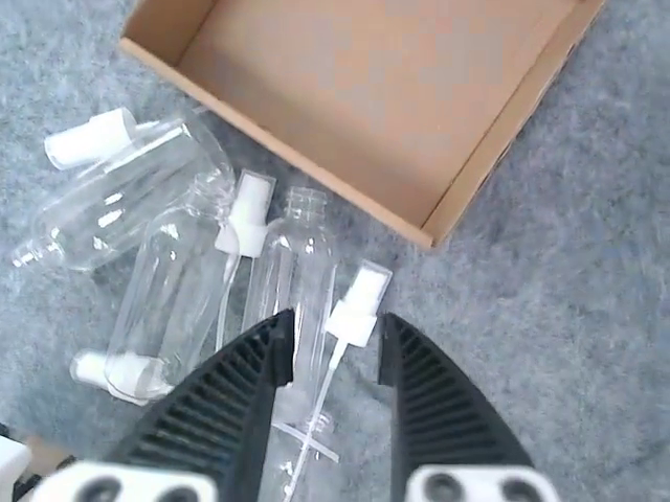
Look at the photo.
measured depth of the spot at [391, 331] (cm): 12.7
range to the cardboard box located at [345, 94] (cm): 25.9
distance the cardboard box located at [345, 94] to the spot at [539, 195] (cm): 12.0
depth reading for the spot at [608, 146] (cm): 26.1
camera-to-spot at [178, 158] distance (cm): 26.0
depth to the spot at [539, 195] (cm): 26.1
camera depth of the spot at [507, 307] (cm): 26.0
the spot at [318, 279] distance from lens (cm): 26.0
